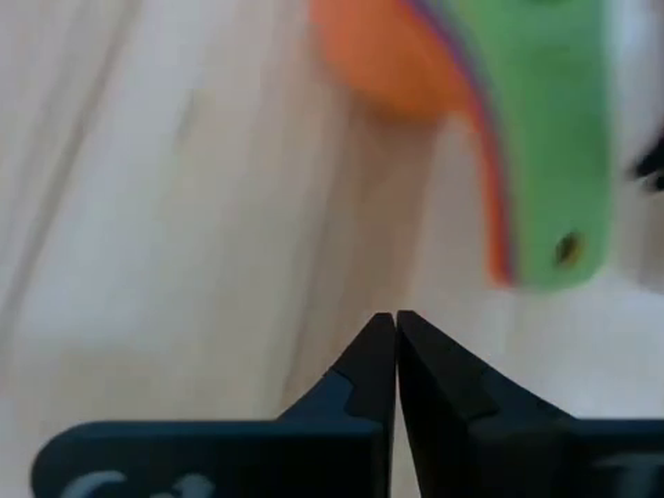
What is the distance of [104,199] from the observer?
136 mm

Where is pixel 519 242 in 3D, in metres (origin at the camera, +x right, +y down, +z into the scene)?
(0.050, -0.002, 0.118)

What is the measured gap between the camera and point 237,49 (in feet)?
0.510

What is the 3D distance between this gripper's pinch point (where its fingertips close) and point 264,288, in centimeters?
5.2

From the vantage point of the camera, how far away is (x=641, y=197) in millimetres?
201

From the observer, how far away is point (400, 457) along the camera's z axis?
0.489ft

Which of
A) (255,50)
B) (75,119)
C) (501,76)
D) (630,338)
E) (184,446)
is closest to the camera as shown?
(184,446)

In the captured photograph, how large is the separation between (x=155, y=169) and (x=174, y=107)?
22 millimetres

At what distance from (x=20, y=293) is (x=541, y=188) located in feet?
0.473

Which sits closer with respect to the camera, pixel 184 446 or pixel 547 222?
pixel 184 446

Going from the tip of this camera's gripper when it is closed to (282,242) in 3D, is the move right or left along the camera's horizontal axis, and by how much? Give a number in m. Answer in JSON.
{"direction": "left", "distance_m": 0.031}

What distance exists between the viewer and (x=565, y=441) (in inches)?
1.37

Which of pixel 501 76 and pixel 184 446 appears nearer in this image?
pixel 184 446

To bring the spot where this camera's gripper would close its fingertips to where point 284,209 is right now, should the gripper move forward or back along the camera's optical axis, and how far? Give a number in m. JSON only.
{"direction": "forward", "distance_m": 0.043}

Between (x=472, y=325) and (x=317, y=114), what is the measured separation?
3.78 inches

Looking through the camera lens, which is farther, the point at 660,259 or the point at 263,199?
the point at 660,259

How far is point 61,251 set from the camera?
131 mm

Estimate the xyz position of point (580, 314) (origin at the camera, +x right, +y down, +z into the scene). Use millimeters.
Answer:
(103, 27, 180)

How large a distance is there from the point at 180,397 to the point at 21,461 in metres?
0.041

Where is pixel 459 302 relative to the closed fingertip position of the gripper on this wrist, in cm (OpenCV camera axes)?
(3.3, -0.1, 5.6)

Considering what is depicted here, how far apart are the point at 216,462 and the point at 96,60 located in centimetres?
14.5

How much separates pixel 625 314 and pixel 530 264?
0.102 m

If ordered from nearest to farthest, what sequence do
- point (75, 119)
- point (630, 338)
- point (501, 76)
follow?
1. point (501, 76)
2. point (75, 119)
3. point (630, 338)

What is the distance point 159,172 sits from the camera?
142mm

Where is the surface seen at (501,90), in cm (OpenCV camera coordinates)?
(4.2, -4.0, 11.0)

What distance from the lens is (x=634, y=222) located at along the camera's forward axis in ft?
0.646

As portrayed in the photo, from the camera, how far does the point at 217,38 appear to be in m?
0.154
